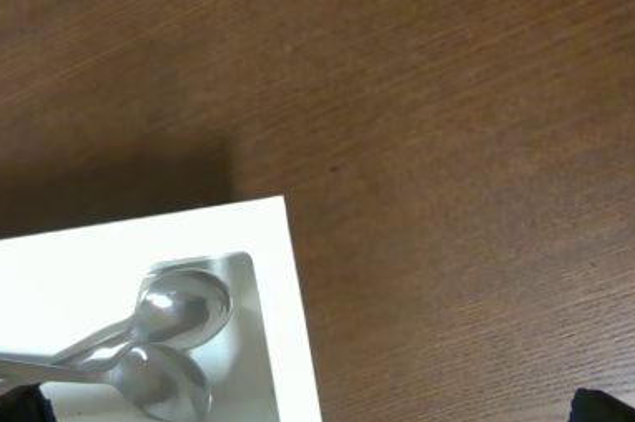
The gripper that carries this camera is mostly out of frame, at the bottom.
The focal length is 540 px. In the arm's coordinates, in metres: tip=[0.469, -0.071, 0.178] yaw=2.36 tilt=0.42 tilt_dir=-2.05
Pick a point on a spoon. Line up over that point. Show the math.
Spoon: at (155, 376)
Going straight down, the gripper lands at: (352, 276)
Error right in the picture ≈ -0.099 m
Error up in the picture ≈ -0.052 m
Picture right, in the arm's axes = (cos(yaw), sin(yaw)) = (cos(2.36), sin(2.36)) = (-0.710, 0.704)
Picture up, in the arm's axes = (-sin(yaw), cos(yaw)) = (-0.704, -0.710)
Move = error right * picture right + error up * picture up = -0.099 * (-0.710, 0.704) + (-0.052) * (-0.704, -0.710) = (0.107, -0.033) m
Target = tip + move = (0.469, -0.071) + (0.107, -0.033) = (0.576, -0.104) m
Length of the move = sqrt(0.107^2 + (-0.033)^2) = 0.112 m
Lined up before moving (within 0.02 m)? 0.112 >= 0.02, so no
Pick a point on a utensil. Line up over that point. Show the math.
Utensil: at (182, 316)
Going straight down, the gripper lands at: (352, 276)
Error right in the picture ≈ -0.084 m
Error up in the picture ≈ -0.020 m
Picture right, in the arm's axes = (cos(yaw), sin(yaw)) = (cos(2.36), sin(2.36)) = (-0.710, 0.704)
Picture up, in the arm's axes = (-sin(yaw), cos(yaw)) = (-0.704, -0.710)
Move = error right * picture right + error up * picture up = -0.084 * (-0.710, 0.704) + (-0.020) * (-0.704, -0.710) = (0.074, -0.045) m
Target = tip + move = (0.469, -0.071) + (0.074, -0.045) = (0.543, -0.116) m
Length of the move = sqrt(0.074^2 + (-0.045)^2) = 0.087 m
Lined up before moving (within 0.02 m)? 0.087 >= 0.02, so no
